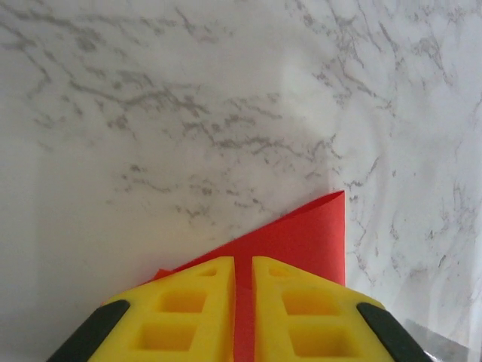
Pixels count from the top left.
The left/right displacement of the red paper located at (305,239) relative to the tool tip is 2.4 centimetres to the right.
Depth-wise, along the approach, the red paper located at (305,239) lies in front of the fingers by 2.0 centimetres.
